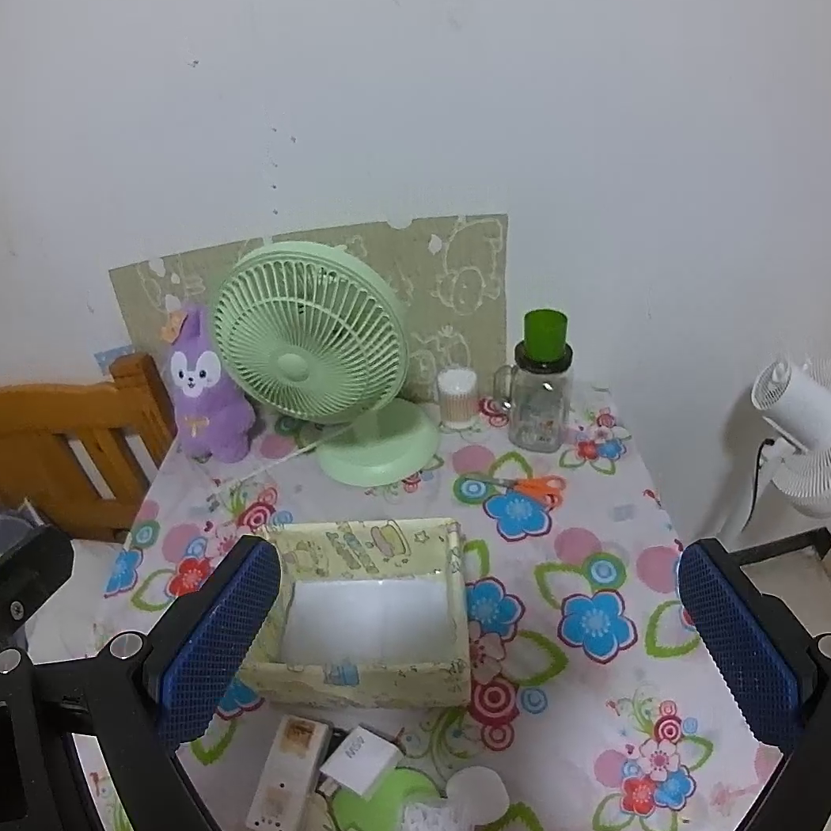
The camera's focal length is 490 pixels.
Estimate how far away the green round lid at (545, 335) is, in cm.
59.2
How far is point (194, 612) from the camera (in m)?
0.08
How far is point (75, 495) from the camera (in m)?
0.77
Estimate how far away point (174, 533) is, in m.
0.54
